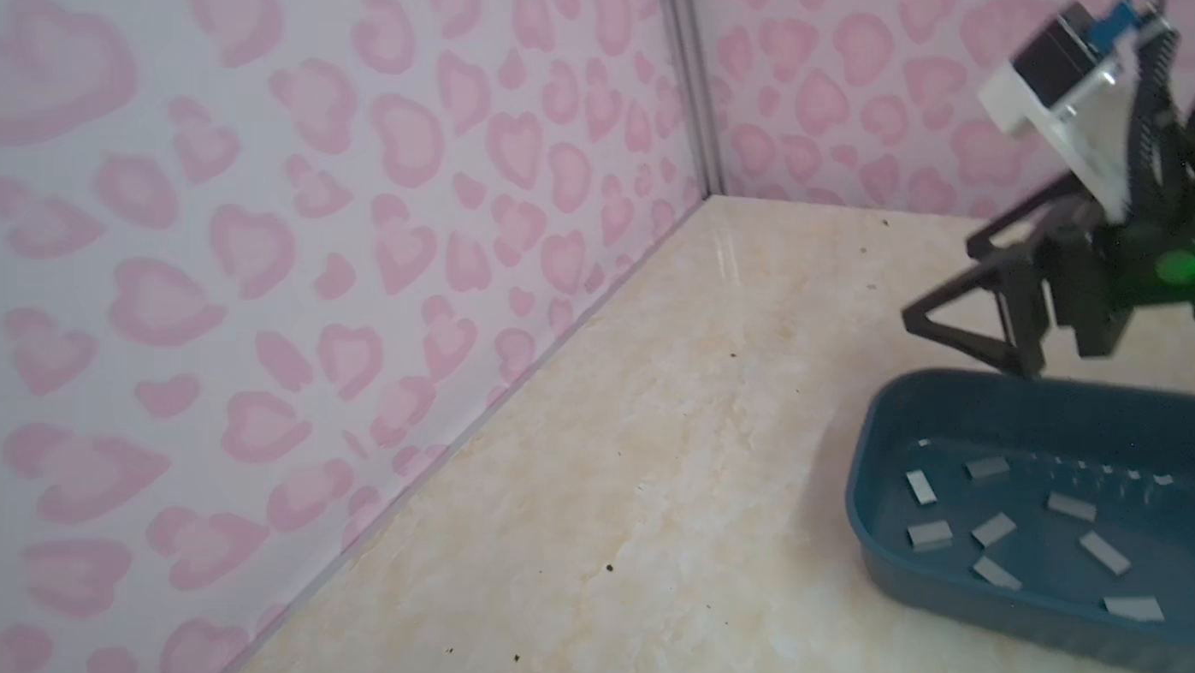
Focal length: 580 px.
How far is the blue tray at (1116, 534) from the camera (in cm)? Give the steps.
Physical size ≈ 16.6 cm
Edges: (1084, 655), (1155, 391)
Apparent size = √((1155 - 1084)² + (655 - 391)²) = 273 px
Depth = focal length · physical size / apparent size = 580 · 16.6 / 273 = 35.3 cm
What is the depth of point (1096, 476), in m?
0.404
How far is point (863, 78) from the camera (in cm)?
68.7
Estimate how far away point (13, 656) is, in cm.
39.1
